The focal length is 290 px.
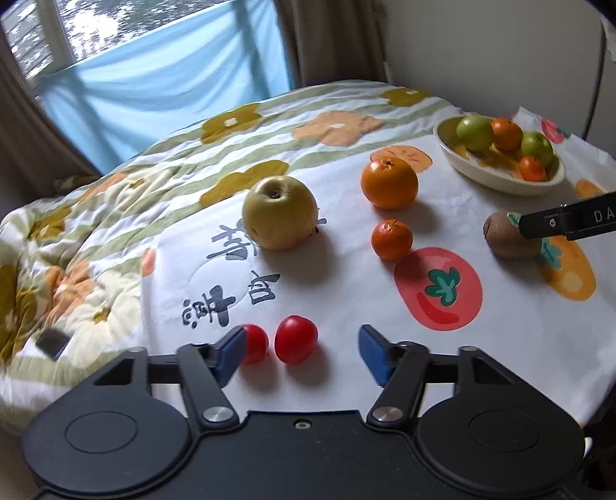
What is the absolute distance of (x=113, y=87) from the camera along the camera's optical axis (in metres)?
1.004

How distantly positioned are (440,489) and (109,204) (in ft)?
3.497

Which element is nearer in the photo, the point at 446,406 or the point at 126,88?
the point at 446,406

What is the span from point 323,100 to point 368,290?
40.52 inches

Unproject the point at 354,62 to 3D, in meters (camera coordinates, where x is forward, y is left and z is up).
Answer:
(1.250, -0.274, 1.100)

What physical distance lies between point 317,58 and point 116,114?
3.547 ft

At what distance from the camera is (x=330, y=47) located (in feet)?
3.777

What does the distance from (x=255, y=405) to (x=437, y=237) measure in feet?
0.712

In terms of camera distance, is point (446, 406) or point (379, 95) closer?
point (446, 406)

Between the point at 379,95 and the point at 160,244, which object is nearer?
the point at 160,244

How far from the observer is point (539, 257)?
0.697ft

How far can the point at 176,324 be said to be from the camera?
0.799 ft

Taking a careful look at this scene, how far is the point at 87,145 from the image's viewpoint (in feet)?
3.684

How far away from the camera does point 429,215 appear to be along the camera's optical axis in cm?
27.5

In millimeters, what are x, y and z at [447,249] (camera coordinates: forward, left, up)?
(243, -134, 16)

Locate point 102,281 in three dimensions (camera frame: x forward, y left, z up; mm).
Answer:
(611, 517, -38)

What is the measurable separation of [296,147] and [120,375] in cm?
80.5

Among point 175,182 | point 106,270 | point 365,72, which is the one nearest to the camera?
point 106,270

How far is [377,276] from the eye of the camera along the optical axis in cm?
24.0

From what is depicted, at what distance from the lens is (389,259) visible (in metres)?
0.240

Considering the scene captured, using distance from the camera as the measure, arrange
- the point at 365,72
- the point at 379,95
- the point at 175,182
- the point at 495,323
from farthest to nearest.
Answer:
the point at 365,72
the point at 379,95
the point at 175,182
the point at 495,323

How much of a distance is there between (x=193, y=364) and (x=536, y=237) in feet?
0.791

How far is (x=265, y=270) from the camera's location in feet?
0.878
